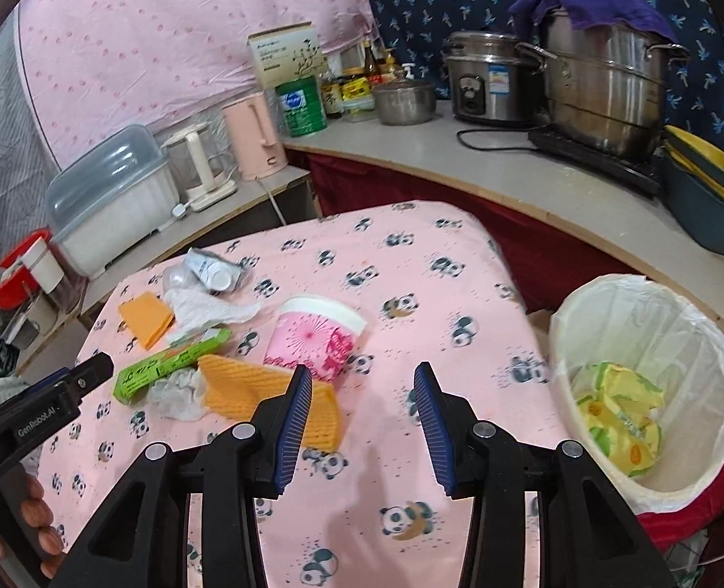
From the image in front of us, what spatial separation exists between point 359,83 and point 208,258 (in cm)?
89.4

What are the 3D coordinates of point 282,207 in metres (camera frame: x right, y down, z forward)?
(-0.206, -0.225, 0.749)

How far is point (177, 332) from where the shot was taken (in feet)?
1.04

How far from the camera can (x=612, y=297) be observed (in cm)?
26.0

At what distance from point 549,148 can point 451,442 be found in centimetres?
59.5

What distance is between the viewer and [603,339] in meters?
0.30

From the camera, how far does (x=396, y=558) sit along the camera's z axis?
14.2 cm

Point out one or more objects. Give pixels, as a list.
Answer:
- lined bin [646,386]

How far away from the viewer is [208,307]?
0.33m

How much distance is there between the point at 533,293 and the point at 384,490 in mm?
484

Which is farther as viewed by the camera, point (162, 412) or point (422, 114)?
point (422, 114)

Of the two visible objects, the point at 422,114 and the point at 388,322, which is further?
the point at 422,114

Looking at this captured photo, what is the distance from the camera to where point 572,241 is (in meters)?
0.34

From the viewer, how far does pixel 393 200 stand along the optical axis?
27.33 inches

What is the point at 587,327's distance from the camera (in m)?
0.28

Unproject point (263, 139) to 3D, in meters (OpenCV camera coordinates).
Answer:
(-0.267, -0.421, 0.721)

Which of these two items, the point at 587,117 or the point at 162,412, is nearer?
the point at 162,412

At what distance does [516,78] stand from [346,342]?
2.366 feet
